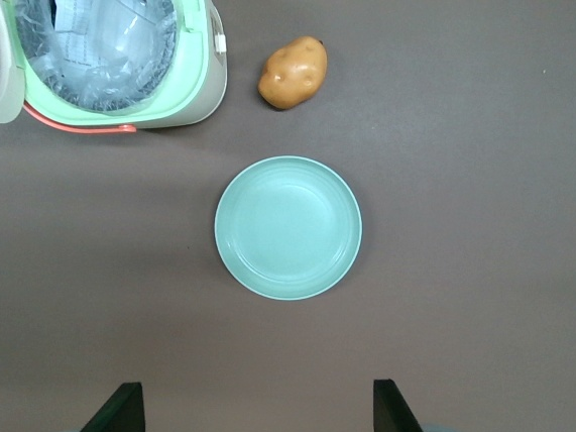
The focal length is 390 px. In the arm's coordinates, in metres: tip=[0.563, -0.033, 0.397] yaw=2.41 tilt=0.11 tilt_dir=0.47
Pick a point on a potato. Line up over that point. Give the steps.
Potato: at (293, 74)
Spot straight below the gripper: (292, 216)
Gap right in the image ≈ 0.004 m
Gap up in the image ≈ 0.175 m
Image right, in the arm's axes = (cos(yaw), sin(yaw)) = (cos(2.41), sin(2.41)) = (-0.744, 0.668)
Image up, in the arm's axes = (-sin(yaw), cos(yaw)) = (-0.668, -0.744)
Move = gap right × image right + gap up × image up = 0.004 × (-0.744, 0.668) + 0.175 × (-0.668, -0.744) = (-0.120, -0.128) m
Goal = tip + move = (0.563, -0.033) + (-0.120, -0.128) = (0.443, -0.161) m
Length of the move = √((-0.120)² + (-0.128)²) = 0.175 m
Lined up already (within 0.02 m)? 0.175 ≥ 0.02, so no
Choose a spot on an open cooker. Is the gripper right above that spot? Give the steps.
Open cooker: at (122, 61)
Spot straight below the gripper: (292, 216)
Gap right in the image ≈ -0.146 m
Gap up in the image ≈ 0.170 m
Image right, in the arm's axes = (cos(yaw), sin(yaw)) = (cos(2.41), sin(2.41)) = (-0.744, 0.668)
Image up, in the arm's axes = (-sin(yaw), cos(yaw)) = (-0.668, -0.744)
Move = gap right × image right + gap up × image up = -0.146 × (-0.744, 0.668) + 0.170 × (-0.668, -0.744) = (-0.005, -0.224) m
Goal = tip + move = (0.563, -0.033) + (-0.005, -0.224) = (0.558, -0.257) m
Length of the move = √((-0.005)² + (-0.224)²) = 0.224 m
Lined up (within 0.02 m)? 0.224 ≥ 0.02, so no
